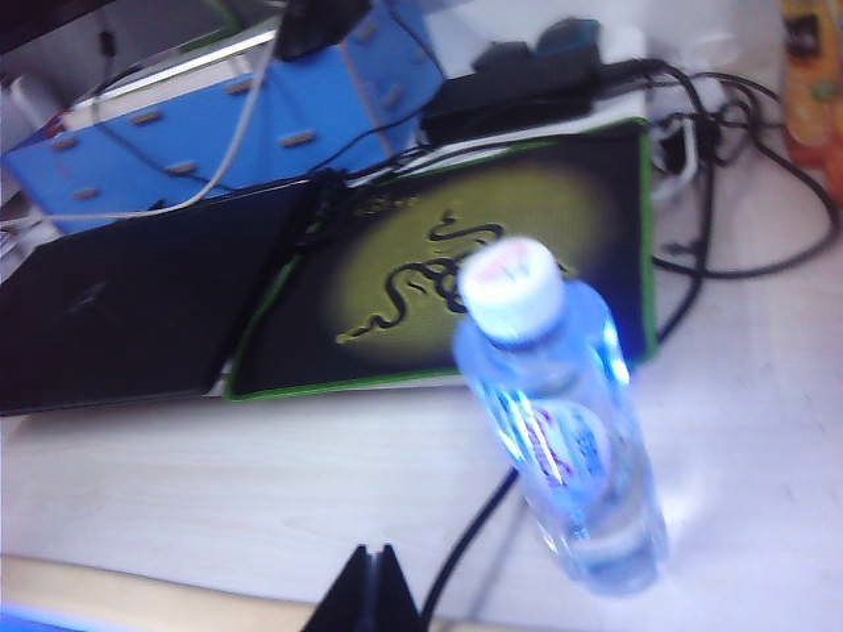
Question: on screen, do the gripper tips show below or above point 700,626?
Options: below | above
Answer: above

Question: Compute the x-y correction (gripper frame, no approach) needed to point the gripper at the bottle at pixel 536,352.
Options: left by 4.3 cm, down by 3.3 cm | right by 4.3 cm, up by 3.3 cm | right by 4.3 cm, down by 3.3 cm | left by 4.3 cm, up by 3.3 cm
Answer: right by 4.3 cm, down by 3.3 cm

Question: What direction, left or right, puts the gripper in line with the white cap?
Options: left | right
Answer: right

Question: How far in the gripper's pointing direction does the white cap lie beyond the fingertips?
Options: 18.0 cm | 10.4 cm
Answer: 10.4 cm

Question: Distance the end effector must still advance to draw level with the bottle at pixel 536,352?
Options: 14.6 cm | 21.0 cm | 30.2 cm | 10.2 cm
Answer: 10.2 cm

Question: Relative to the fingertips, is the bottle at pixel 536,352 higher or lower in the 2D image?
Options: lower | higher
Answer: higher

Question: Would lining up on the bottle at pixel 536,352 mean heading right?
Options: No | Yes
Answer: Yes

